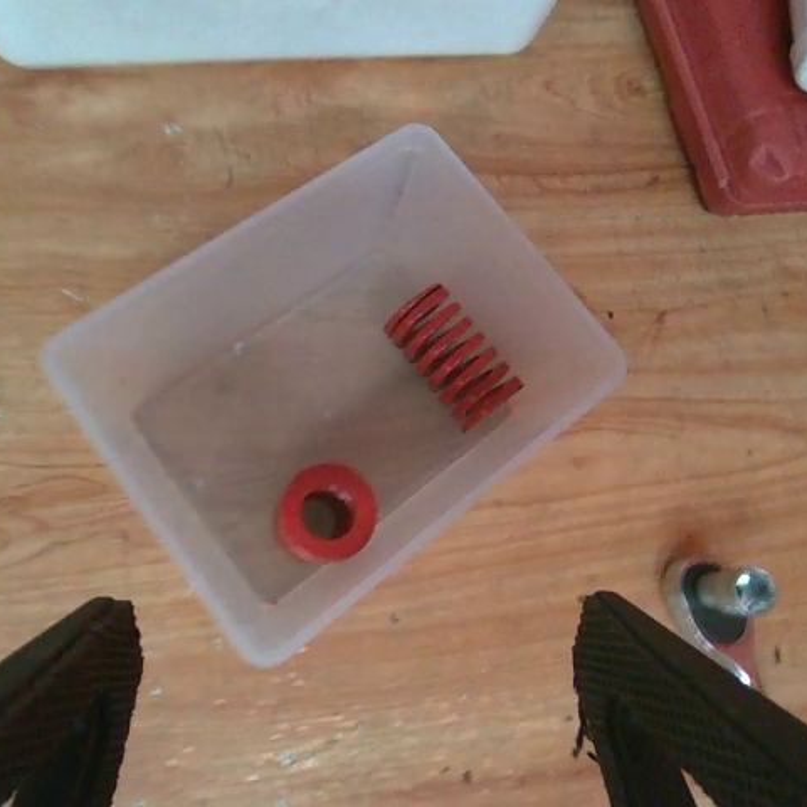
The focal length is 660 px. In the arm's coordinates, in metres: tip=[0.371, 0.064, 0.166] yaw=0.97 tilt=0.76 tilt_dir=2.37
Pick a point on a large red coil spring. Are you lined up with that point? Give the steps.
Large red coil spring: at (437, 343)
Where the gripper would land if lowered straight down: (314, 609)
Error right in the image ≈ 0.048 m
Error up in the image ≈ 0.092 m
Image right, in the arm's axes = (cos(yaw), sin(yaw)) = (cos(0.97), sin(0.97)) = (0.565, 0.825)
Image up, in the arm's axes = (-sin(yaw), cos(yaw)) = (-0.825, 0.565)
Move = error right × image right + error up × image up = 0.048 × (0.565, 0.825) + 0.092 × (-0.825, 0.565) = (-0.049, 0.092) m
New position = tip + move = (0.371, 0.064) + (-0.049, 0.092) = (0.322, 0.156) m
Length of the move = √((-0.049)² + 0.092²) = 0.104 m
Lined up (within 0.02 m)? 0.104 ≥ 0.02, so no
